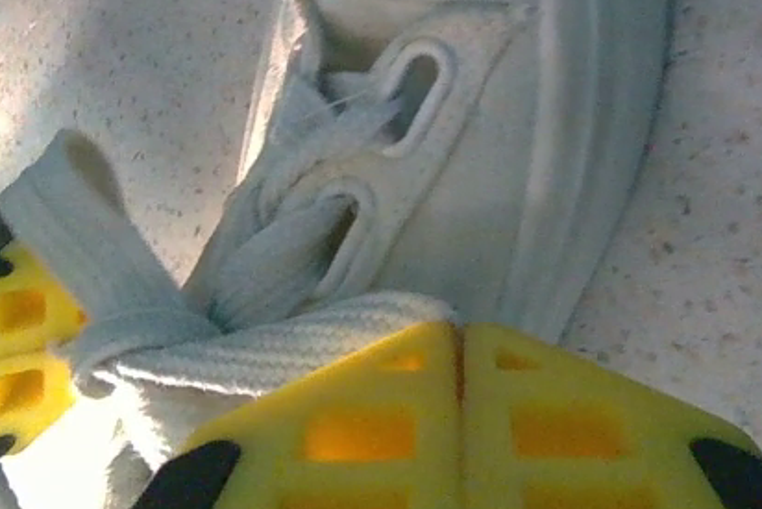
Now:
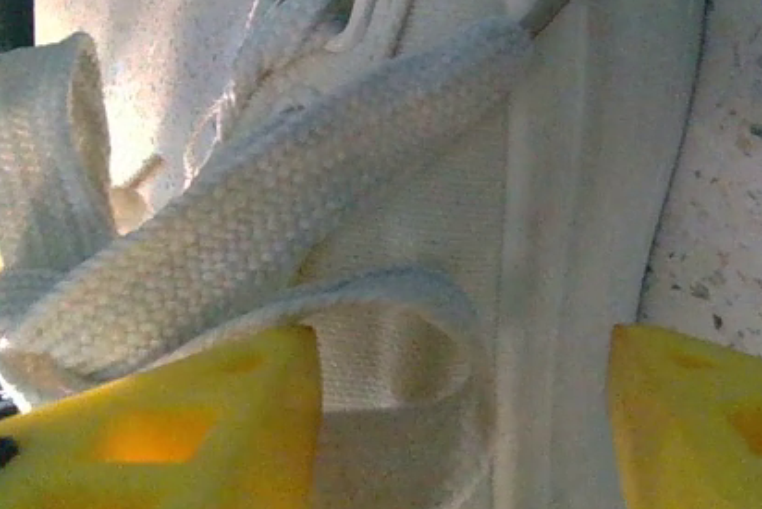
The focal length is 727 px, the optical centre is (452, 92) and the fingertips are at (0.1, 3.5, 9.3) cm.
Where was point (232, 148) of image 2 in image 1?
[287, 225]
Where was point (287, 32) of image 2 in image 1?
[352, 137]
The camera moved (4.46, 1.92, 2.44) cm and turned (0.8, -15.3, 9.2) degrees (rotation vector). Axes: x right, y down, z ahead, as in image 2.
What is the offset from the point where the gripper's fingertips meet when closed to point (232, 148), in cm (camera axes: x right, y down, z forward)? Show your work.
Same point in image 1: (287, 225)
Lens distortion: small
Corrected for the turn = (287, 225) rotated by (-0.8, 15.3, -9.2) degrees = (507, 242)
Shift in x = 507 − 232 = 275 px
Pixels from centre = 507 − 452 = 55 px
Depth = (focal length × move right − pixels from centre × move ahead) ÷ shift = (727 × 4.46 − 55 × 2.44) ÷ 275 = (3242.42 − 134.2) ÷ 275 = 3108.22 ÷ 275 = 11.3 cm
Right of the camera = (x − centre x) × depth ÷ focal length = (232 − 452) × 11.3 ÷ 727 = -3.4 cm
Down from the camera = (y − centre y) × depth ÷ focal length = (148 − 92) × 11.3 ÷ 727 = 0.9 cm
Offset = (right, down, depth) − fingertips = (-3.4, 0.9, 11.3) − (0.1, 3.5, 9.3) = (-3.5, -2.6, 2.0) cm
Between the fingers? no
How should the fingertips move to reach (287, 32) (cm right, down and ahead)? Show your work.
Same point in image 1: (352, 137)
Lens distortion: small
Corrected for the turn = (352, 137) rotated by (-0.8, 15.3, -9.2) degrees = (556, 147)
Shift in x = 556 − 287 = 269 px
Pixels from centre = 556 − 452 = 104 px
Depth = (focal length × move right − pixels from centre × move ahead) ÷ shift = (727 × 4.46 − 104 × 2.44) ÷ 269 = (3242.42 − 253.76) ÷ 269 = 2988.66 ÷ 269 = 11.1 cm
Right of the camera = (x − centre x) × depth ÷ focal length = (287 − 452) × 11.1 ÷ 727 = -2.5 cm
Down from the camera = (y − centre y) × depth ÷ focal length = (32 − 92) × 11.1 ÷ 727 = -0.9 cm
Offset = (right, down, depth) − fingertips = (-2.5, -0.9, 11.1) − (0.1, 3.5, 9.3) = (-2.6, -4.4, 1.8) cm
Between the fingers? no
